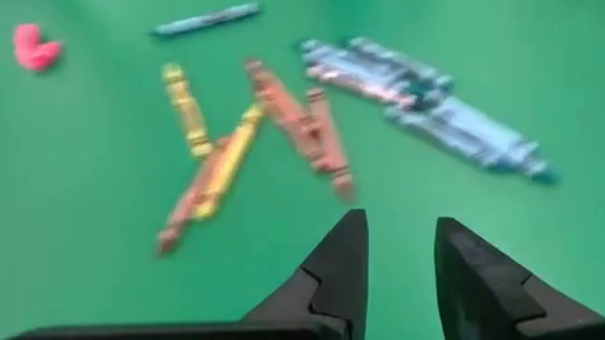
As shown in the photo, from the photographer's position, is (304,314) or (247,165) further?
(247,165)

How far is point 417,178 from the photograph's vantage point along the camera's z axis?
0.304m

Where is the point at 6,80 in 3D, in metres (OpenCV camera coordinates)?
(-0.243, -0.074, 0.400)

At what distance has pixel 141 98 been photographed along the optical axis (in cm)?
36.3

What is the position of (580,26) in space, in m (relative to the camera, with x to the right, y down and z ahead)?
(0.226, -0.117, 0.335)

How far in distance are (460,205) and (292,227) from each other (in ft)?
0.371

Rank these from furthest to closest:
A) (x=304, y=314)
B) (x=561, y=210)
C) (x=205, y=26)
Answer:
(x=205, y=26), (x=561, y=210), (x=304, y=314)

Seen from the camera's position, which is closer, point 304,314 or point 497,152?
point 304,314

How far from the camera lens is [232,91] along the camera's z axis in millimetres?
348

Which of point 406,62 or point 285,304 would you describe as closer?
point 285,304

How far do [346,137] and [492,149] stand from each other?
0.104 m

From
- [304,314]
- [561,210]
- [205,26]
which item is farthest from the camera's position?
[205,26]

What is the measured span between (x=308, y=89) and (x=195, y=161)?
0.097 meters

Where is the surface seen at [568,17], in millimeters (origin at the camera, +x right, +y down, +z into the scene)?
(219, -126, 340)

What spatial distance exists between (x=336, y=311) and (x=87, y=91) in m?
0.363

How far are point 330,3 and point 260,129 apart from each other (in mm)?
131

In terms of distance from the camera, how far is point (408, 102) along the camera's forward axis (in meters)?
0.315

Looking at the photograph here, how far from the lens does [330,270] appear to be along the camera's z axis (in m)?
0.076

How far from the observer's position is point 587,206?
277 millimetres

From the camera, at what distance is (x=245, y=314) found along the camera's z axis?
0.911 feet

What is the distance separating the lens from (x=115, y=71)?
0.380 m

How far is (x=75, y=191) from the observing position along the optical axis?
0.339m

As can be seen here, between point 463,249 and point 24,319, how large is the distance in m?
0.313
